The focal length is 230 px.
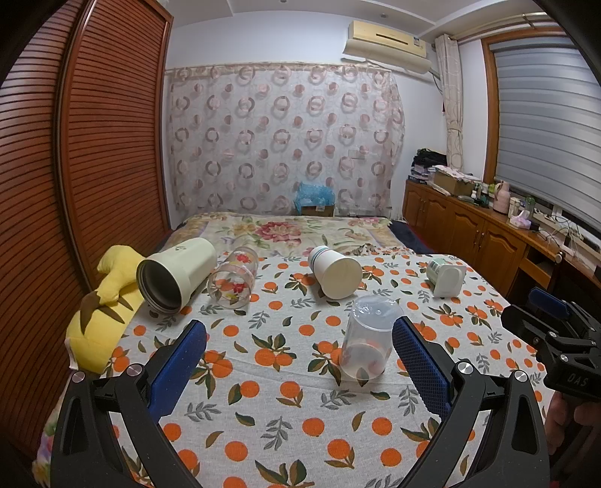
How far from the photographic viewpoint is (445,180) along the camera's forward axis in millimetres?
1585

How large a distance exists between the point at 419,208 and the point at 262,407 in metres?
2.260

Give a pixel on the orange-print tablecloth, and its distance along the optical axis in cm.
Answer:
(286, 397), 20.6 cm

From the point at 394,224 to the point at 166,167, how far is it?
2.113 meters

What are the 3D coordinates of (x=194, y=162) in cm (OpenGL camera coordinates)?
(-102.1, 89.1, -192.8)

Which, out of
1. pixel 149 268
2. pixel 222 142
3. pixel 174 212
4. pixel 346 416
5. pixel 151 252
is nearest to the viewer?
pixel 346 416

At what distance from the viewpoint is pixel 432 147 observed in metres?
2.008

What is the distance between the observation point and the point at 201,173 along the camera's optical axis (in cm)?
198.6

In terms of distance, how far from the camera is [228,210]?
2179 millimetres

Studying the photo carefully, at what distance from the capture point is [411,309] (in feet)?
1.082

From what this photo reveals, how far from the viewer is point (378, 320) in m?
0.203

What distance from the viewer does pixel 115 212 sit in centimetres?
72.6

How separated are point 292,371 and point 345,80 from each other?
2.332 meters

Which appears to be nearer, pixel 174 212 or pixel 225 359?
pixel 225 359

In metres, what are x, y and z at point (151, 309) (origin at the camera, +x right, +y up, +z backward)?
(-0.235, -0.085, -0.304)

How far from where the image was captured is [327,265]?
0.337m

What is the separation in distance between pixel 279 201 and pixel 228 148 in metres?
0.724

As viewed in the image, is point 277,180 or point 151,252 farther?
point 277,180
